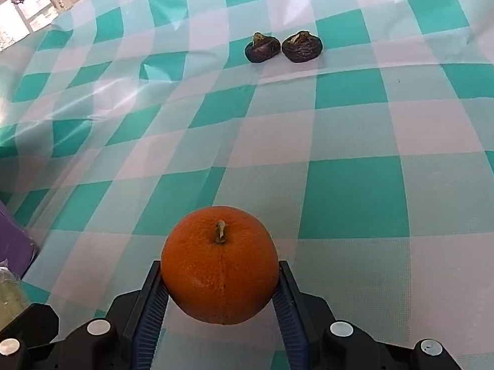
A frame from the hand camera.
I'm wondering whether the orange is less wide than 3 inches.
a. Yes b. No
a

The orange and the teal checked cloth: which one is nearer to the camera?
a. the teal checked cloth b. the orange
b

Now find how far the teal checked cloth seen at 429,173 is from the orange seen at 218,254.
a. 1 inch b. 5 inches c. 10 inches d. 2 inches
b

